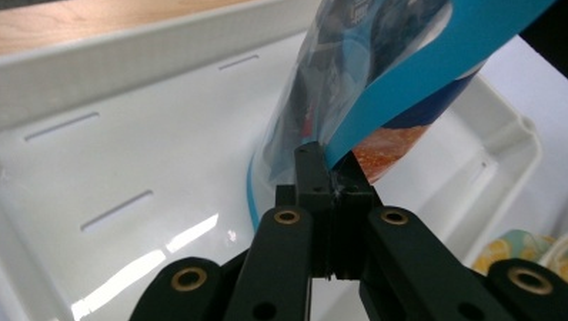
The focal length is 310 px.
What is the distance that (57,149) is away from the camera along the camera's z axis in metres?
0.16

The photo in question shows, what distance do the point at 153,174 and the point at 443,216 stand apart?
0.19m

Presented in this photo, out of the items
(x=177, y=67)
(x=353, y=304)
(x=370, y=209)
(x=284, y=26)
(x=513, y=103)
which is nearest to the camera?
(x=370, y=209)

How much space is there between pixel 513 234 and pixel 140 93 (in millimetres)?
274

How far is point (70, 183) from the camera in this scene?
151 mm

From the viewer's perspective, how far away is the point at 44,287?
128mm

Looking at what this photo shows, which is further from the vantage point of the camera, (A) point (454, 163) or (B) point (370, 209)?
(A) point (454, 163)

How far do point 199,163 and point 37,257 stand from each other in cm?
8.3

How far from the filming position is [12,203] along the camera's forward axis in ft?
0.46

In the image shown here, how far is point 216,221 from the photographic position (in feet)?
0.54

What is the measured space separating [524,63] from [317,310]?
405mm

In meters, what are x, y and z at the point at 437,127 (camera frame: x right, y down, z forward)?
(0.130, -0.028, 0.260)

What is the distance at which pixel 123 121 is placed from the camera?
174 millimetres

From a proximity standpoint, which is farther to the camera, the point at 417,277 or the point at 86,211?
the point at 86,211

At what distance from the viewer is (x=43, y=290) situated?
0.13 meters

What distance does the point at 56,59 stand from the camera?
0.14 m

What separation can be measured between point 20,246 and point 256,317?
135 mm

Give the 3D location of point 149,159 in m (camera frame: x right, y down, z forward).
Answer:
(-0.073, -0.001, 0.169)

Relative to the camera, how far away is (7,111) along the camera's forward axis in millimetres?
147

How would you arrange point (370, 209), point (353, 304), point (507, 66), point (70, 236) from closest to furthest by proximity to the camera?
point (370, 209), point (70, 236), point (353, 304), point (507, 66)

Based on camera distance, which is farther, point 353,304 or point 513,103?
point 513,103

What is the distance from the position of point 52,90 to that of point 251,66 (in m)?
0.12

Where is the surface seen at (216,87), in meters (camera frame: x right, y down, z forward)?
(-0.045, -0.048, 0.206)
